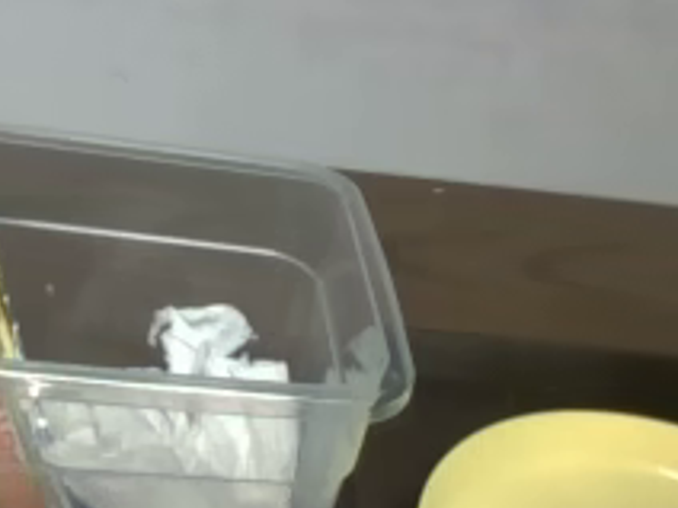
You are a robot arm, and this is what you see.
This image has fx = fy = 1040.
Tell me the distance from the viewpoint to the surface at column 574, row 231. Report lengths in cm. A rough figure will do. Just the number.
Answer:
62
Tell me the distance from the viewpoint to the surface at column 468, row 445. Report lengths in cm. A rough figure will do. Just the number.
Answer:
37
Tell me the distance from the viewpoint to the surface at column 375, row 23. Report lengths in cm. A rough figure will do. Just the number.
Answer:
59
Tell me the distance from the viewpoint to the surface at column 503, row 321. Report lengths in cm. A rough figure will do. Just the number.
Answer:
50
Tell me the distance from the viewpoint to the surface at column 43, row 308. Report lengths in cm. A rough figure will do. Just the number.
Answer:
37
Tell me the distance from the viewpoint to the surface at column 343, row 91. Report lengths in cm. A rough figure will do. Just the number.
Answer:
61
